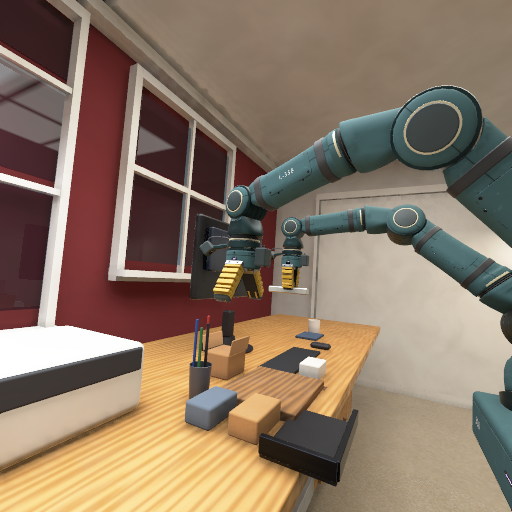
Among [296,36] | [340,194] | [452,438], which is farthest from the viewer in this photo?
[340,194]

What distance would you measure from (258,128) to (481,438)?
288.7cm

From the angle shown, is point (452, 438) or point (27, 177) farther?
point (452, 438)

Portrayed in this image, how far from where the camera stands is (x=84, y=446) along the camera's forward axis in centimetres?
59.0

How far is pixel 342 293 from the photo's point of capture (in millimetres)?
3463

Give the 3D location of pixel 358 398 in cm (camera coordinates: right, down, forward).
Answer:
(104.7, 145.6, 288.7)

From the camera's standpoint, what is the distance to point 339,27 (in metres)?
1.685

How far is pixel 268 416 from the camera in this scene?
68.0 centimetres

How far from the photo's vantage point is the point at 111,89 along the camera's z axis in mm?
1744

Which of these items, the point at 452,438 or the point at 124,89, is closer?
the point at 124,89

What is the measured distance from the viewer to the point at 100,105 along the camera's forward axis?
1.683 meters

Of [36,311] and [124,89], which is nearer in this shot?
[36,311]

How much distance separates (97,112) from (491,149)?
1945 millimetres

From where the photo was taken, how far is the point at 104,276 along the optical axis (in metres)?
1.730

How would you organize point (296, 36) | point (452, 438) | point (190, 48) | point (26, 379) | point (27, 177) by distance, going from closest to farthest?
point (26, 379), point (27, 177), point (296, 36), point (190, 48), point (452, 438)

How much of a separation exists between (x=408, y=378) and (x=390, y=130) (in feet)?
11.169

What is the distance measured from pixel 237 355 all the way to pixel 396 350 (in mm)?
2726

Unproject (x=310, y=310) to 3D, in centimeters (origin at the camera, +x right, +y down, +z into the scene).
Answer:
(71.4, 71.4, 369.9)

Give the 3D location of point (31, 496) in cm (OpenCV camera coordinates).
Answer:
(-36.2, 38.7, 45.5)

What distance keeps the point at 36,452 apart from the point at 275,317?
7.496ft

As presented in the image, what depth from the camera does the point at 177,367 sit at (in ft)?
3.664

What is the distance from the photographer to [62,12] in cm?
144.6

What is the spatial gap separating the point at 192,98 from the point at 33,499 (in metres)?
2.442
